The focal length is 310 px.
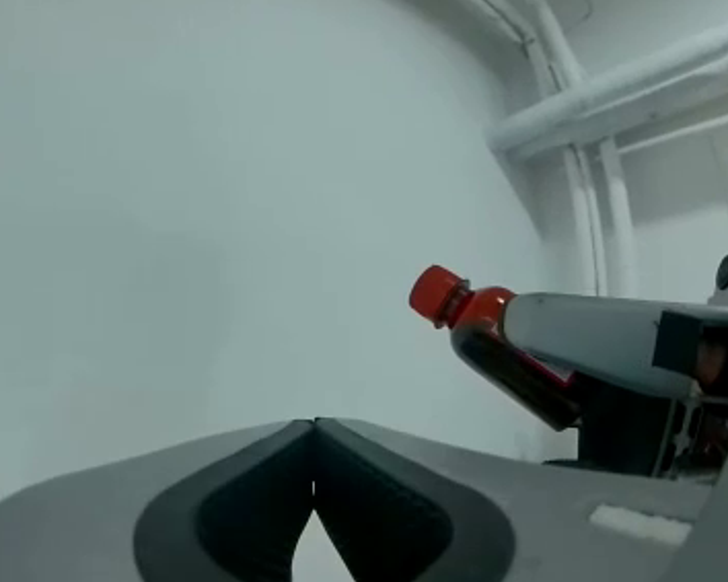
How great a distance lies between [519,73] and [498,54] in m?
0.211

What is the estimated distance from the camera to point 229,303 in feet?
2.356

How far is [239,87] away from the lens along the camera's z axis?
74.4 centimetres

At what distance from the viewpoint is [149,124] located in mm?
602

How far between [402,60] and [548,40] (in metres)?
0.765

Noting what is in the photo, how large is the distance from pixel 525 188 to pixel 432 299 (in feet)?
5.660

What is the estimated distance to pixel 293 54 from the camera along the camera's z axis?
849 mm

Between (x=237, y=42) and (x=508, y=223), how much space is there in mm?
1369

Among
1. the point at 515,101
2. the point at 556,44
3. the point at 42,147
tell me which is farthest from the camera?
the point at 515,101

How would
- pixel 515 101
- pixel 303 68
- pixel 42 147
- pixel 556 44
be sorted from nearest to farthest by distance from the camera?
pixel 42 147 < pixel 303 68 < pixel 556 44 < pixel 515 101

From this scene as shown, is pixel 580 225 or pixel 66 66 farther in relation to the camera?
pixel 580 225

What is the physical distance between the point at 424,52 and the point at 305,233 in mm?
1136

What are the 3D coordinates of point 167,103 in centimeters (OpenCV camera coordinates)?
(-50.9, -49.4, 62.7)

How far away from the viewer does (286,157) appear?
824mm

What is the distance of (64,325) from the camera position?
49.2 centimetres

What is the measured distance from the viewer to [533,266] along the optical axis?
5.033 ft

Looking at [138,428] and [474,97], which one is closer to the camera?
[138,428]

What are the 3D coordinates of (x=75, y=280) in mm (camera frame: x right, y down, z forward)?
(-629, -8, 509)

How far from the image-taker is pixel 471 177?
130.0 cm

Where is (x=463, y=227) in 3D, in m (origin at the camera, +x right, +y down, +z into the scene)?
(0.408, -0.252, 1.231)

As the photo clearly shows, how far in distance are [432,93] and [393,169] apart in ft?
1.703

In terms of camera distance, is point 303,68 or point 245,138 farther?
point 303,68

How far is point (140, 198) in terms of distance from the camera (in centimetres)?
59.8
